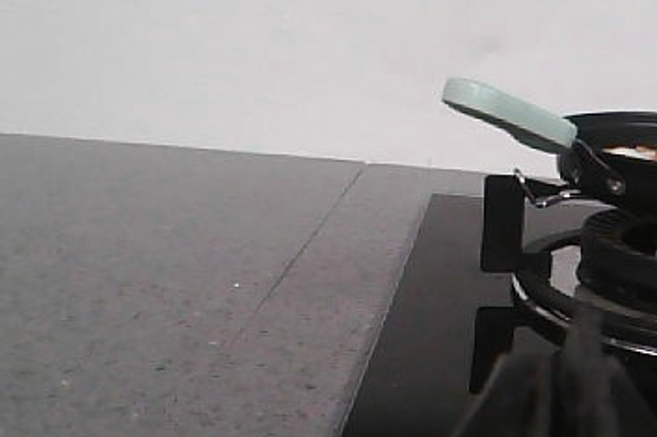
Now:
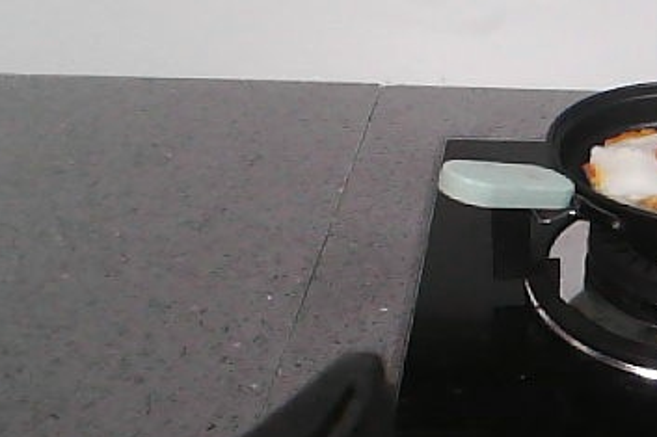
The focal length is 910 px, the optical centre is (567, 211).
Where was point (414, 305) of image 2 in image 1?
[393, 299]
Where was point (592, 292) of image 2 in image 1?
[585, 291]
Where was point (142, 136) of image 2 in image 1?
[117, 177]
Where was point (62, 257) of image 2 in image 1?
[16, 245]
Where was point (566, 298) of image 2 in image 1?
[557, 288]
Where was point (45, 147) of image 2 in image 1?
[14, 177]
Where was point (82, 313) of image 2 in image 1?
[30, 282]
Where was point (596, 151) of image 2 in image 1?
hidden
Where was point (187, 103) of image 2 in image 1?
[167, 160]
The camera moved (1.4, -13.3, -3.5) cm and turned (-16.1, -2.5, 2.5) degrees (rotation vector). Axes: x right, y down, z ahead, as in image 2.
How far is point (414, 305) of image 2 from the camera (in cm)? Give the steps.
Match in image 1: (393, 299)
Lens distortion: small
Corrected for the turn = (393, 299) rotated by (16.1, 2.5, -2.5) degrees = (431, 48)
Disparity in y = 48 - 305 = -257 px
Pixels from centre = 48 - 211 = -163 px
Depth = (focal length * move down - pixels from centre * move ahead) / disparity = (910 * (-13.3) - (-163) * (-3.5)) / (-257) = (-12103 - 570.5) / (-257) = -12673.5 / (-257) = 49.3 cm
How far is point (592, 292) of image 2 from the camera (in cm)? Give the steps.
Match in image 1: (585, 291)
Lens distortion: small
Corrected for the turn = (585, 291) rotated by (16.1, 2.5, -2.5) degrees = (623, 31)
Disparity in y = 31 - 292 = -261 px
Pixels from centre = 31 - 211 = -180 px
Depth = (focal length * move down - pixels from centre * move ahead) / disparity = (910 * (-13.3) - (-180) * (-3.5)) / (-261) = (-12103 - 630) / (-261) = -12733 / (-261) = 48.8 cm
